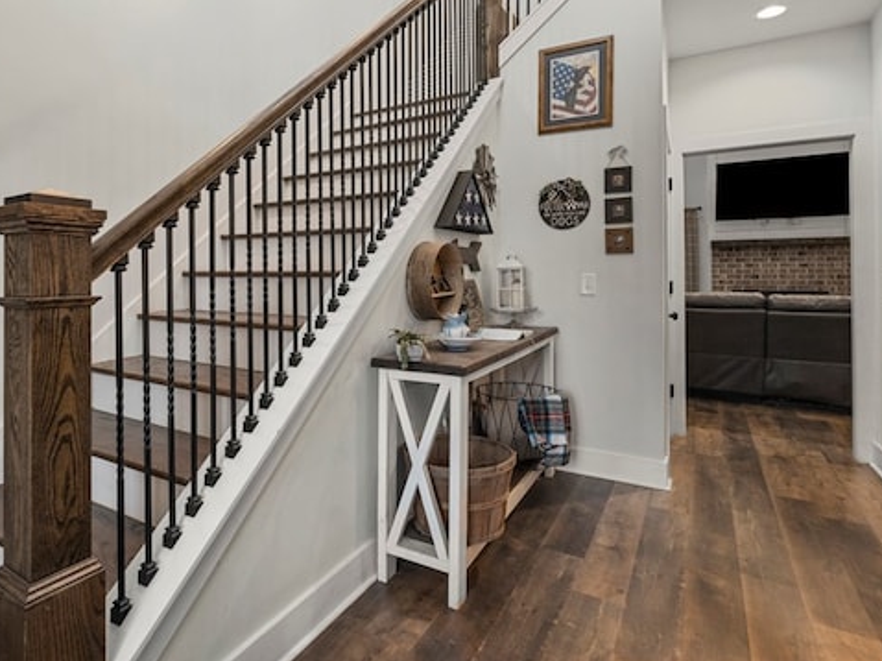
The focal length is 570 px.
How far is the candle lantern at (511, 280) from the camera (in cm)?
316.5
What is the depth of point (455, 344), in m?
2.26
